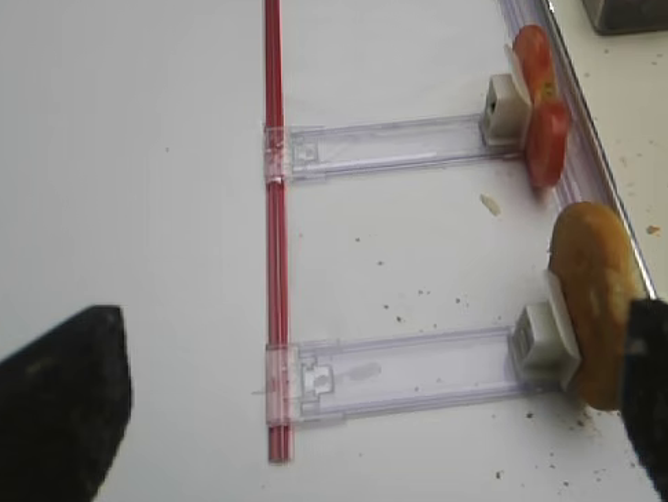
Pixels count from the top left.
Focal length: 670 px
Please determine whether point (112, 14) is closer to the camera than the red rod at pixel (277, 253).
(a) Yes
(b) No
(b)
